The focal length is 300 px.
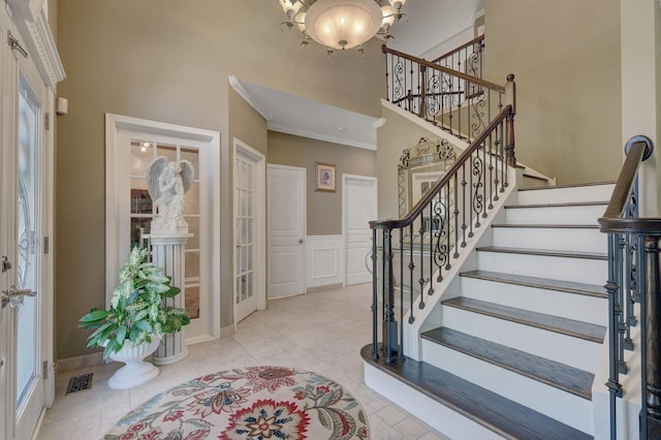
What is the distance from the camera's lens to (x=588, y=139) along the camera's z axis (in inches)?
130

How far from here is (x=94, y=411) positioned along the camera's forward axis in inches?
75.8

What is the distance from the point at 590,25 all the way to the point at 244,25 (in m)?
3.77

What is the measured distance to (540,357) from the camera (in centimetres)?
170

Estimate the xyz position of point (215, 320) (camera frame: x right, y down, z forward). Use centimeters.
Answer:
(-118, 103, 309)

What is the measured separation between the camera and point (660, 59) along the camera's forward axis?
5.96 ft

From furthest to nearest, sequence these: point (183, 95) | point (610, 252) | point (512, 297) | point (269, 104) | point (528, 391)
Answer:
point (269, 104) → point (183, 95) → point (512, 297) → point (528, 391) → point (610, 252)

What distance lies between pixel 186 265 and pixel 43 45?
200 centimetres

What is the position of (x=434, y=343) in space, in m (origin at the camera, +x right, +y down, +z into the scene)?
(0.68, 0.81, 1.98)

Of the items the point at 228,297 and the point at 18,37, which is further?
the point at 228,297

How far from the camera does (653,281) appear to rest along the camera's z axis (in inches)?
40.3

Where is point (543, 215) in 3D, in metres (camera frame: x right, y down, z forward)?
(1.78, -0.04, 2.52)

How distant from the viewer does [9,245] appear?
1.36 metres

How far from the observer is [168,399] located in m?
2.05

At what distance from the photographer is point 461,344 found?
1.91 meters

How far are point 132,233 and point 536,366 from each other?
3.20 m

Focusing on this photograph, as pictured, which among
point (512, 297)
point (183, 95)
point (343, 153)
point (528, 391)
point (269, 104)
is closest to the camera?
point (528, 391)

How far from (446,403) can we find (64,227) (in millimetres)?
3037

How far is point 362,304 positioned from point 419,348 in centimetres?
237

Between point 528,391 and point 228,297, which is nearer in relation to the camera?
point 528,391

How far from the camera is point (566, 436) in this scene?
1324 millimetres

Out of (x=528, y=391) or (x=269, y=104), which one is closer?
(x=528, y=391)

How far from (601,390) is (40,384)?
9.69 ft
